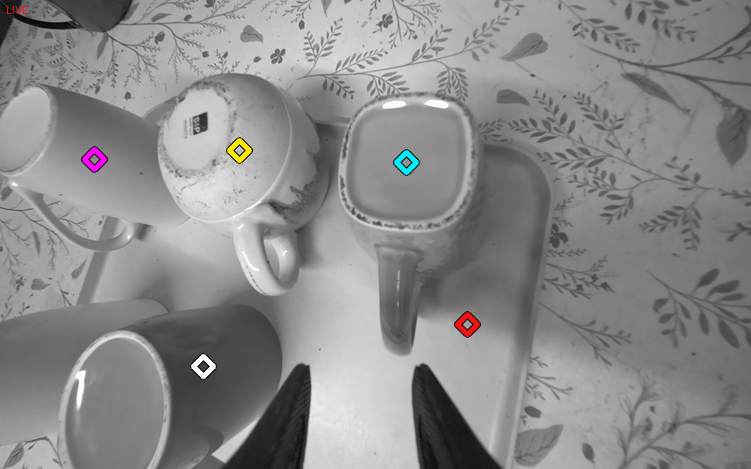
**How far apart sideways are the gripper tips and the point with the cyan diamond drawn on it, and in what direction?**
The arm's lateral step to align the jaws with the point with the cyan diamond drawn on it is 17 mm to the right.

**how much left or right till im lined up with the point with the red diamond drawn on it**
The left/right gap between the gripper fingers and the point with the red diamond drawn on it measures 71 mm to the right.

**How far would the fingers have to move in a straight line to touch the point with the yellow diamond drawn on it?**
The point with the yellow diamond drawn on it lies roughly 117 mm from the fingertips.

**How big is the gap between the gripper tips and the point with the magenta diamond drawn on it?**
The distance separating the point with the magenta diamond drawn on it from the fingertips is 216 mm.

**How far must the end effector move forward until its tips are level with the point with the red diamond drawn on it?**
Along the tool axis, the point with the red diamond drawn on it sits beyond the tool tip by 66 mm.

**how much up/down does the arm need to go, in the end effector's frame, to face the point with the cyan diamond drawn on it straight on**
Looking through the wrist camera, the vertical separation between the gripper's forward line and the point with the cyan diamond drawn on it is 64 mm up.

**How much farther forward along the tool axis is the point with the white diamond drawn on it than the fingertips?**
Measured along the approach axis, the fingertips are short of the point with the white diamond drawn on it by 36 mm.

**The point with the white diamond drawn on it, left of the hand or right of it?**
The point with the white diamond drawn on it lies to the gripper's left.

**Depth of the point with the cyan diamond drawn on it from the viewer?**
Seen from the camera, the point with the cyan diamond drawn on it lies at a depth of 96 mm.

